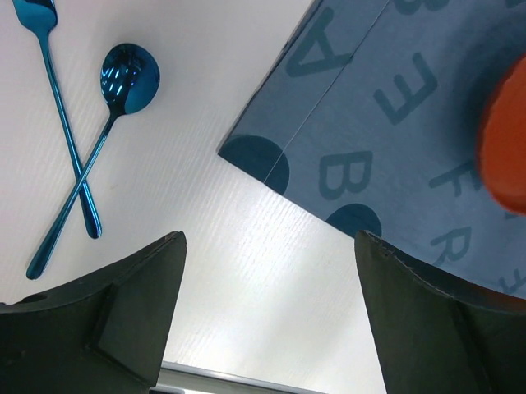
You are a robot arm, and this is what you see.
- Suppose the image were accidentally flipped left-to-right. On which side of centre would the blue spoon at 123,81 then be, right or left?
1. left
2. right
- 2
- Swiping the blue fork at 58,107 away from the gripper: right or left, from the camera's view?
1. right
2. left
- 2
- If I poke the blue fork at 58,107 on its right side, will it slide toward the centre of the photo?
1. no
2. yes
- 1
